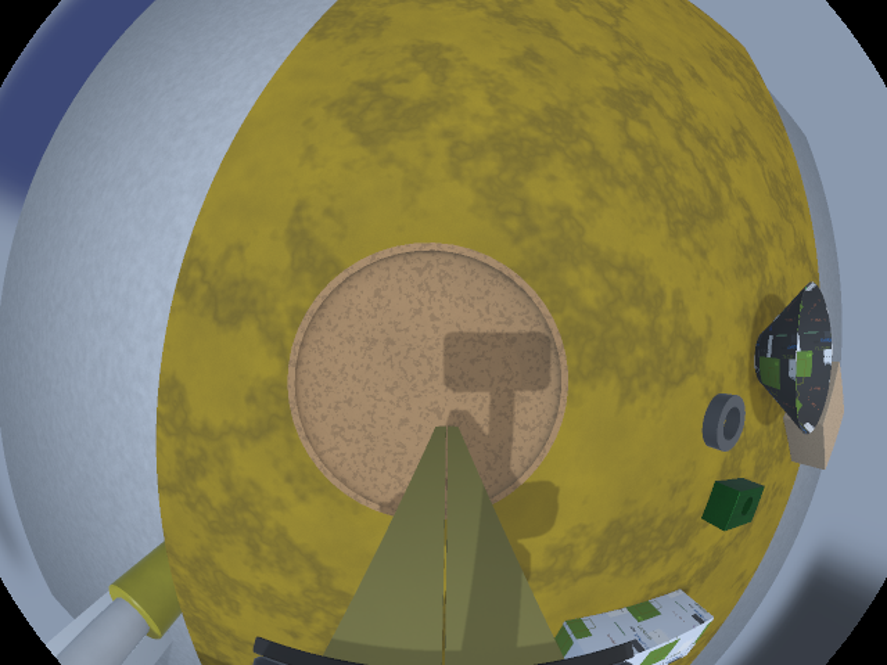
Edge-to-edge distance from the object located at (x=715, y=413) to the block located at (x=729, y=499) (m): 0.043
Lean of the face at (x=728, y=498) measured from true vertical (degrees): 1
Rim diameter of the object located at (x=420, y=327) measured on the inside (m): 0.160
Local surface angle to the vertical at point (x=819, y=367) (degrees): 31
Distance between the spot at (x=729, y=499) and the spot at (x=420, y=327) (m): 0.335
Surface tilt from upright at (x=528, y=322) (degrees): 65
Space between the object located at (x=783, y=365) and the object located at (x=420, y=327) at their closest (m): 0.223
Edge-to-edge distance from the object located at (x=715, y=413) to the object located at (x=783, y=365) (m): 0.042
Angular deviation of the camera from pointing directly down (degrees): 6
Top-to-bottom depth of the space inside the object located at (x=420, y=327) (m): 0.012
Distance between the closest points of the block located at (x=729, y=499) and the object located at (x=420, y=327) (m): 0.227
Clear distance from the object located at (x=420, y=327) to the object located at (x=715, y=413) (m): 0.166
